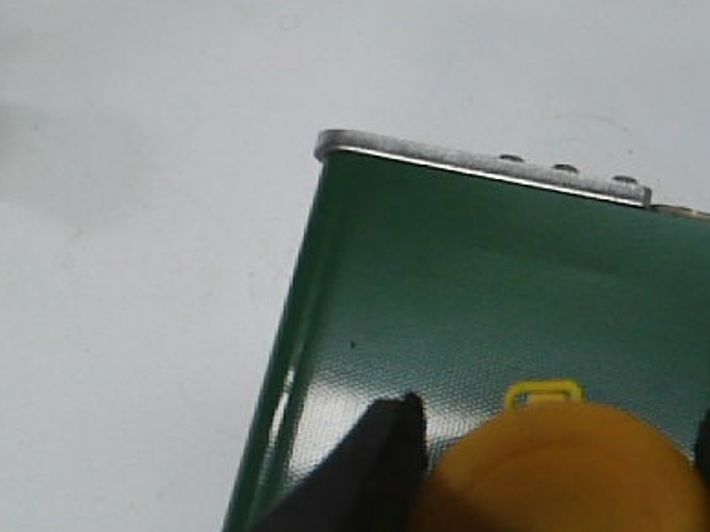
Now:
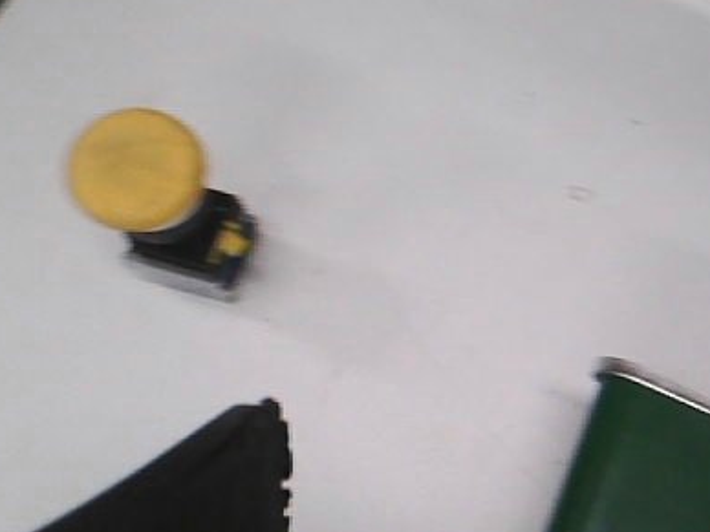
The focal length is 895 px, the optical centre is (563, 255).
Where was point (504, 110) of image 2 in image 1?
out of view
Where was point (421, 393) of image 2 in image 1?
[183, 236]
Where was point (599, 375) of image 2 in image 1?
[319, 154]
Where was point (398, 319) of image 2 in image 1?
[140, 159]
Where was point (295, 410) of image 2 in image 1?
[40, 284]
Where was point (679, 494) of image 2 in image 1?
[430, 265]
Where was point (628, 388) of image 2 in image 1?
[353, 161]
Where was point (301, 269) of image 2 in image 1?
[15, 127]
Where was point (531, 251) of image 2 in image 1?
[284, 50]
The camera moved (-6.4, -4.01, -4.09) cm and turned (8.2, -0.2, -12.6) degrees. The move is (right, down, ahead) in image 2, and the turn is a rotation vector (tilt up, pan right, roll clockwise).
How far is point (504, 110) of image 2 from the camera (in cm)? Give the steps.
In image 1: out of view, so can't triangulate
Estimated depth ~ 35.6 cm
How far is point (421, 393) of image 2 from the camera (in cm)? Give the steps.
In image 1: (183, 236)
Lens distortion: small
Corrected for the turn = (183, 236) rotated by (-8.2, 0.2, 12.6) degrees = (186, 281)
Parallax in x = 186 - 421 = -235 px
Pixels from centre = 186 - 563 = -377 px
Depth = (focal length * move right - pixels from centre * move ahead) / parallax = (895 * (-6.4) - (-377) * (-4.09)) / (-235) = (-5728 - 1541.93) / (-235) = -7269.93 / (-235) = 30.9 cm
